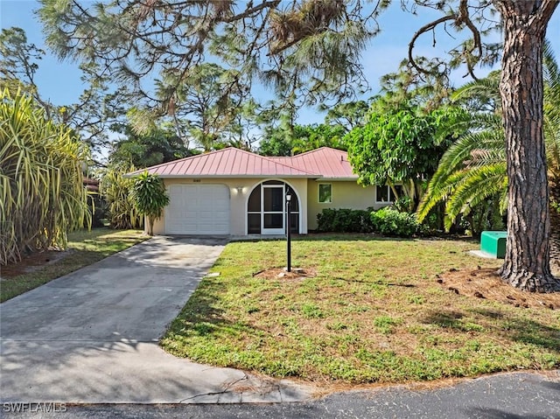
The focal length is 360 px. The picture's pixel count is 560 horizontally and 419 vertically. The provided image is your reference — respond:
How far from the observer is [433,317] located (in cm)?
506

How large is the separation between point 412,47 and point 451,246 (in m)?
6.50

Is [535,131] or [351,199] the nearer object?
[535,131]

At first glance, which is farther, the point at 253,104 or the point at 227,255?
the point at 227,255

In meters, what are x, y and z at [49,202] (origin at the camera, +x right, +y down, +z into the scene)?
(-5.67, -0.17, 8.81)

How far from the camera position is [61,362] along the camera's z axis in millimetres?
3746

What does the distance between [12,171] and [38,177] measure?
0.49 m

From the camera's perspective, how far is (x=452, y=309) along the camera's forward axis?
17.7 ft

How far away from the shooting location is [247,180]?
1490 centimetres

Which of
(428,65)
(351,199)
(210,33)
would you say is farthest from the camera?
(351,199)

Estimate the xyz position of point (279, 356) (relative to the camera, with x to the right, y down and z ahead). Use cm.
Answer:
(0, 158, 386)

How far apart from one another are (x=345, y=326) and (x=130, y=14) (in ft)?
20.5

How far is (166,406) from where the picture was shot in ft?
9.88

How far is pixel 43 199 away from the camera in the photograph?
8.40 metres

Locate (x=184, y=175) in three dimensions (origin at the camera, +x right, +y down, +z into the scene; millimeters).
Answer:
(-3846, -1370, 14383)

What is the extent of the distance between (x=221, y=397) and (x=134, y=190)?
12019mm

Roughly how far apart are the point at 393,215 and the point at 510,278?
8.00m

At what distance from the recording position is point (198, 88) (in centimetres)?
804

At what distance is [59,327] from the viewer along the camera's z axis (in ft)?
15.6

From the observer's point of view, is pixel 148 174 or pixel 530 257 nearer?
pixel 530 257

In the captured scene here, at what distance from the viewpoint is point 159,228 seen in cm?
1506

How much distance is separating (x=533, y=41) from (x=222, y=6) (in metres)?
5.34

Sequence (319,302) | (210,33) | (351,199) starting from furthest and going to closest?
1. (351,199)
2. (210,33)
3. (319,302)
